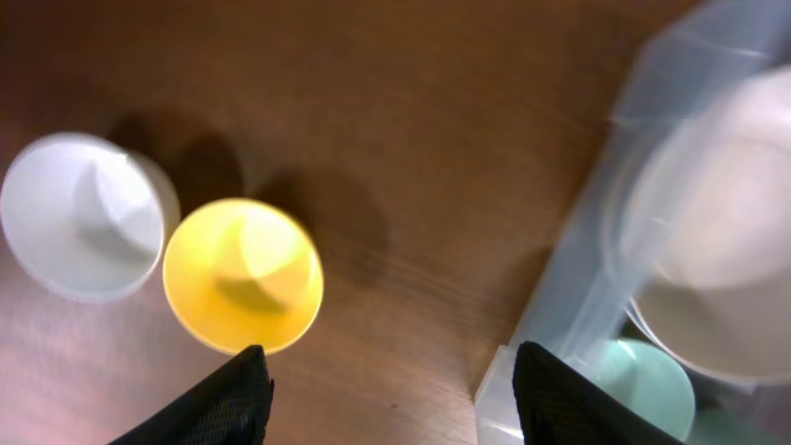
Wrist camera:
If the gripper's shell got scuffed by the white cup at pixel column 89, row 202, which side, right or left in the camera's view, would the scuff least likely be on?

Right

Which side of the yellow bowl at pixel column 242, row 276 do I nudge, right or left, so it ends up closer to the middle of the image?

Left

